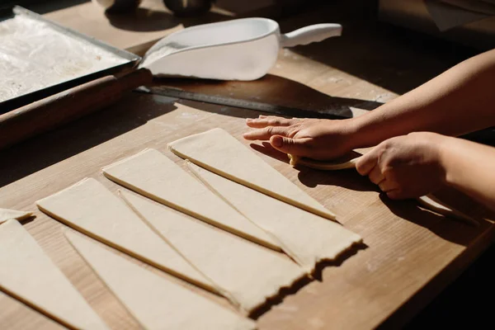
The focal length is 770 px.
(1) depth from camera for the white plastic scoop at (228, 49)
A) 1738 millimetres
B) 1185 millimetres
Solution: B
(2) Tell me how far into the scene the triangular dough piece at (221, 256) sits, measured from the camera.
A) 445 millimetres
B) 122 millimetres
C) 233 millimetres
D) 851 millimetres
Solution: D
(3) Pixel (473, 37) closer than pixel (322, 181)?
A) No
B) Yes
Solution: A
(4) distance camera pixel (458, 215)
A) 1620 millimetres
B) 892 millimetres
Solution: B
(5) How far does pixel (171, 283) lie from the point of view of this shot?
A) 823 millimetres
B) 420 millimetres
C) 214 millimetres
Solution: A
